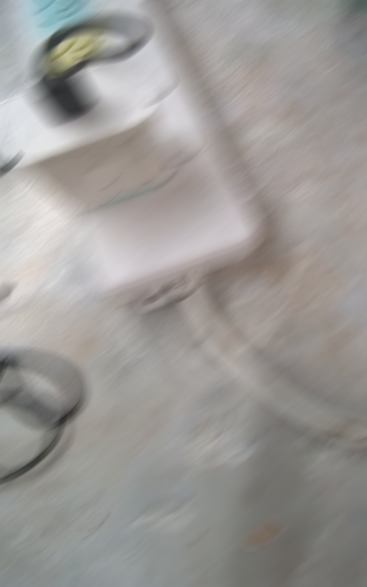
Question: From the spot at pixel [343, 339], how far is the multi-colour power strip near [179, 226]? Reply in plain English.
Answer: Between the spot at pixel [343, 339] and the multi-colour power strip near [179, 226], the distance is 0.098 meters.

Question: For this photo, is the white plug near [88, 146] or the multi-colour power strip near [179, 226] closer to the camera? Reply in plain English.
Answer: In this photo, of the white plug near [88, 146] and the multi-colour power strip near [179, 226], the one closer to the camera is the white plug.

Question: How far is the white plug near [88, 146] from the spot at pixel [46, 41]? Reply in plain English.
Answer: The spot at pixel [46, 41] lies at a distance from the white plug near [88, 146] of about 0.037 meters.

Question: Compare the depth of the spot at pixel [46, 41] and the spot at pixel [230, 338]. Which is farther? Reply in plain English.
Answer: Between the spot at pixel [46, 41] and the spot at pixel [230, 338], the more distant from the lens is the spot at pixel [230, 338].

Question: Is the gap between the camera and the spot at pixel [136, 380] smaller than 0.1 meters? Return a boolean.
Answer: False

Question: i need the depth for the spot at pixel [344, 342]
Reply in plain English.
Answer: The camera sees the spot at pixel [344, 342] at a depth of 0.197 meters.

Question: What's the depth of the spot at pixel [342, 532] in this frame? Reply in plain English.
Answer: The depth of the spot at pixel [342, 532] is 0.185 meters.

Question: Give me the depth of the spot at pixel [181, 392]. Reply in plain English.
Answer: From where the picture was taken, the spot at pixel [181, 392] is about 0.203 meters away.

